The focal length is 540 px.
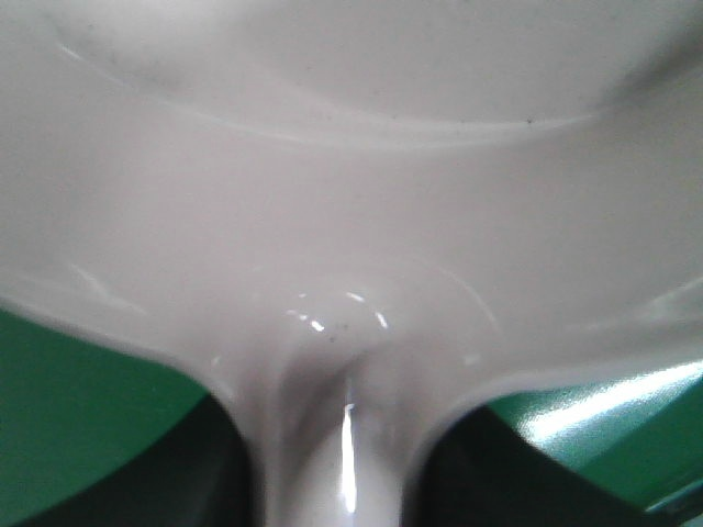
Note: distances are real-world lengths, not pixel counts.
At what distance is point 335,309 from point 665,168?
7.5 centimetres

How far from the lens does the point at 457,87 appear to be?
115 millimetres

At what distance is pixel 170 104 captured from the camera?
117mm

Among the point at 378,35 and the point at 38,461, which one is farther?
the point at 38,461

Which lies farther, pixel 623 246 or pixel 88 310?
pixel 88 310

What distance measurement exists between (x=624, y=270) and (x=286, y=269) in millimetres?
70

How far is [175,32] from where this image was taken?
0.113 m

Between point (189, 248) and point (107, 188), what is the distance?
0.82 inches

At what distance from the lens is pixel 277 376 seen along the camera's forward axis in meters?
0.102

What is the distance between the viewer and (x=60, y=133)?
0.113 m

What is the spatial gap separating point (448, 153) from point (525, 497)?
0.244 ft

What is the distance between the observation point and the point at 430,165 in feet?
0.389

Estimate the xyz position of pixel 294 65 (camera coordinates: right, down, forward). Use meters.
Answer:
(-0.009, -0.037, 0.115)

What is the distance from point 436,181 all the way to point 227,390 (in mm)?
61

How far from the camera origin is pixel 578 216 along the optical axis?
0.117 meters

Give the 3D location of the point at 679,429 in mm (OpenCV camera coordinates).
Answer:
(123, 69, 195)

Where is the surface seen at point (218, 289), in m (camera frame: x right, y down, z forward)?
(-0.024, 0.010, 0.112)

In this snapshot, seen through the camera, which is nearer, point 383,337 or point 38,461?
point 383,337

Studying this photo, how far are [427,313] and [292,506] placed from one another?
1.78 inches

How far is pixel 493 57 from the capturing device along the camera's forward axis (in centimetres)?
11.2

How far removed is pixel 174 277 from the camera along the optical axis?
0.371 ft

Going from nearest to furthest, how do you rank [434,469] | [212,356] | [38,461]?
[434,469], [212,356], [38,461]

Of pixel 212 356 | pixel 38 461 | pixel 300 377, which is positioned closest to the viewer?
pixel 300 377
